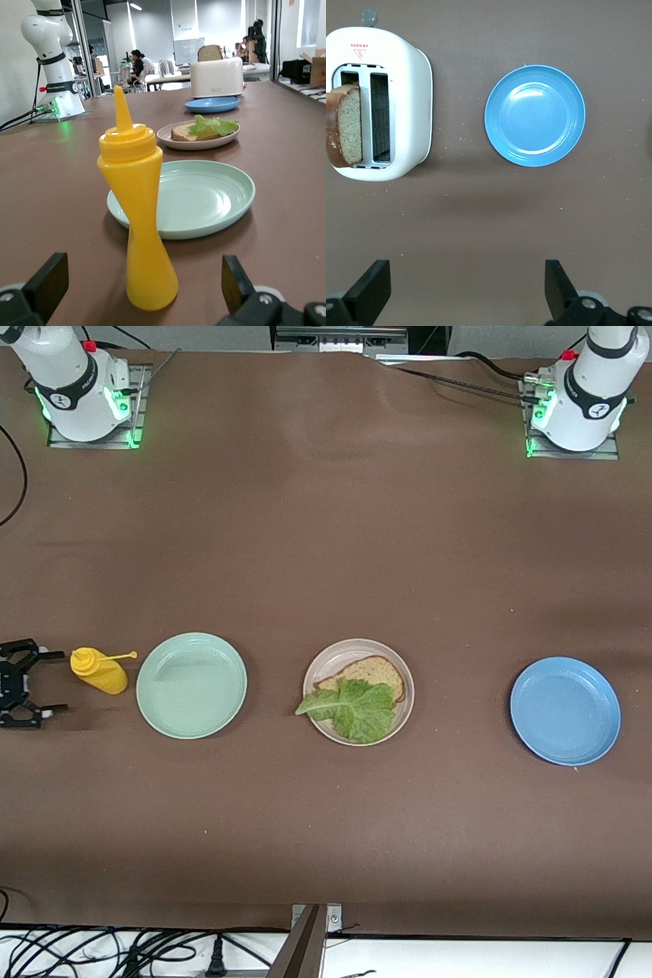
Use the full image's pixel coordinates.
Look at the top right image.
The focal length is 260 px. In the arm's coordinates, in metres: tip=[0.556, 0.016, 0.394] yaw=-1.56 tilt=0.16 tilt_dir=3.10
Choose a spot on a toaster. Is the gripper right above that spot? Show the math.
Toaster: at (411, 89)
Spot straight below the gripper: (481, 148)
Gap right in the picture: about -0.097 m
Gap up in the picture: about 0.116 m
Picture right, in the arm's axes = (cos(yaw), sin(yaw)) = (cos(-1.56), sin(-1.56)) = (0.011, -1.000)
Picture up, in the arm's axes = (-sin(yaw), cos(yaw)) = (1.000, 0.011)
Move = gap right * picture right + gap up * picture up = -0.097 * (0.011, -1.000) + 0.116 * (1.000, 0.011) = (0.115, 0.098) m
Goal = tip + move = (0.556, 0.016) + (0.115, 0.098) = (0.671, 0.114) m
Distance to move = sqrt(0.115^2 + 0.098^2) = 0.151 m
Lined up (within 0.02 m)? 0.151 >= 0.02, so no
